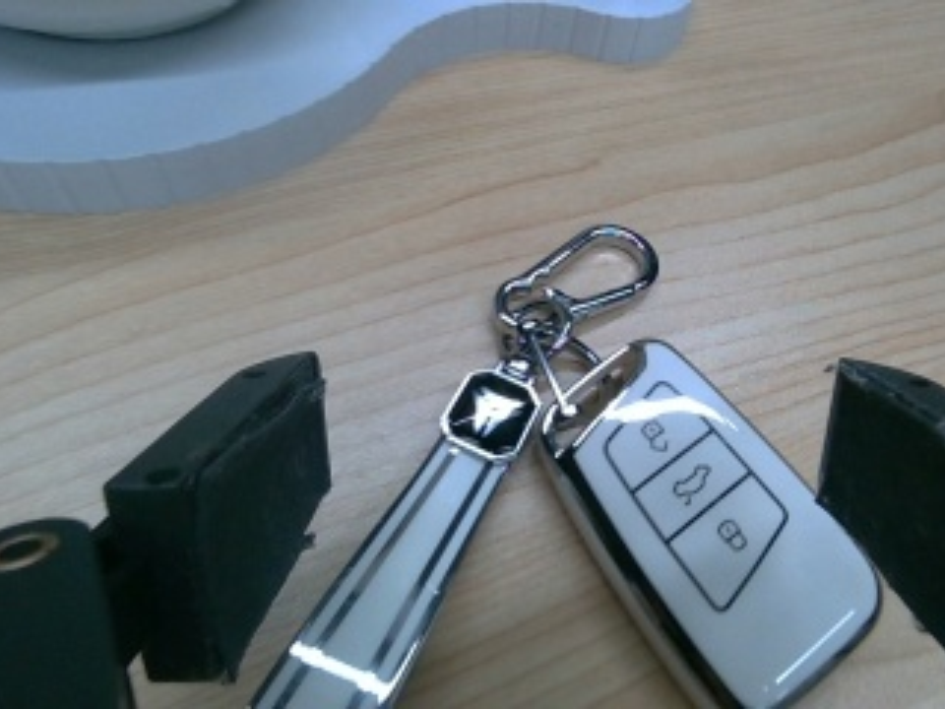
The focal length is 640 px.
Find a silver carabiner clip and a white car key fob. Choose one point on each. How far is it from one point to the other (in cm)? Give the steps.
Silver carabiner clip: at (530, 296), depth ≈ 14.8 cm
White car key fob: at (736, 568), depth ≈ 10.3 cm
Offset across the image ≈ 5.8 cm
Depth offset = 14.8 - 10.3 = 4.5 cm
Straight-line distance = sqrt(offset across the image^2 + depth offset^2) = sqrt(5.8^2 + 4.5^2) = 7.3 cm
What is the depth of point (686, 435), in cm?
11.5
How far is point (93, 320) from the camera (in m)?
0.133
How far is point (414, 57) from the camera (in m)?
0.181
